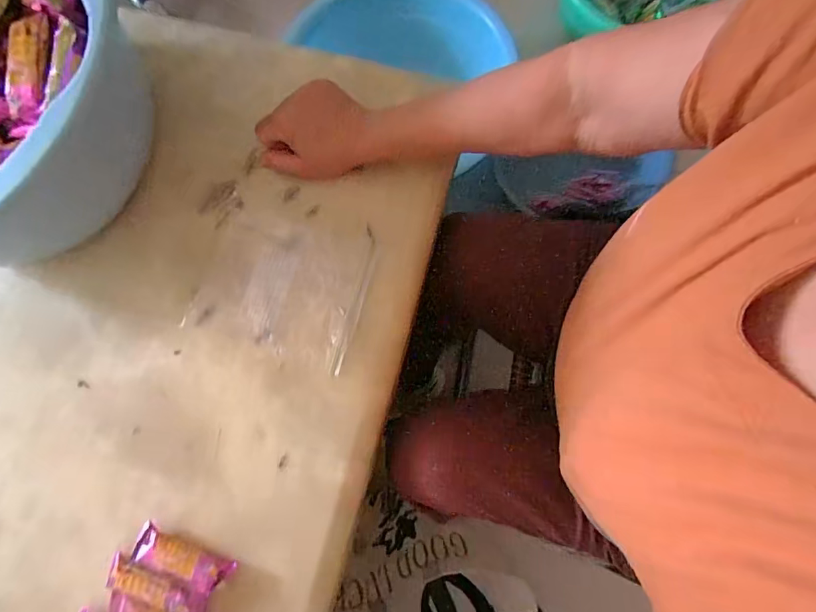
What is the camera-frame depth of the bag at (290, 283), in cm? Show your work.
Edge pixels: (214, 251), (363, 305)
True size across the view ~ 15.4 cm
Size in the image = sqrt((363 - 214)**2 + (305 - 251)**2) = 158 px
Focal length ~ 440 px
Depth = focal length * true size / size in the image = 440 * 15.4 / 158 = 42.9 cm
